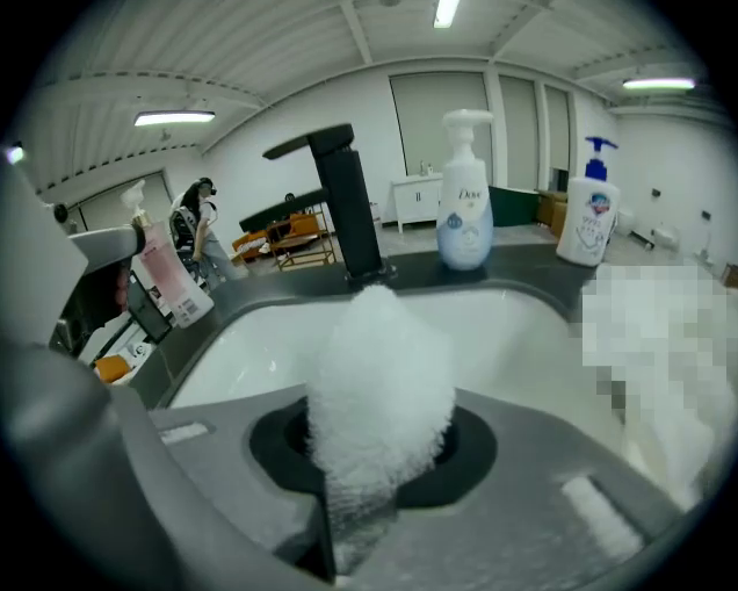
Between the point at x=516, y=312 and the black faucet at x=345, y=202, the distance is 22.8 cm.
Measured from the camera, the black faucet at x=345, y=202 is 18.1 cm away.
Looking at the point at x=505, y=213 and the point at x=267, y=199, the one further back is the point at x=267, y=199.
